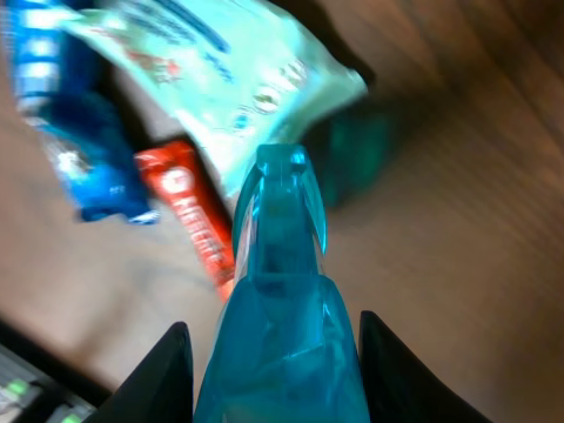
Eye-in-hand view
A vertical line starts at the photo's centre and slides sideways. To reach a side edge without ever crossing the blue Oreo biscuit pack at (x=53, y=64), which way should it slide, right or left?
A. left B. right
B. right
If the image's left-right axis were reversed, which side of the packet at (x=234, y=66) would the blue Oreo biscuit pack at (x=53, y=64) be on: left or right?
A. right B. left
A. right
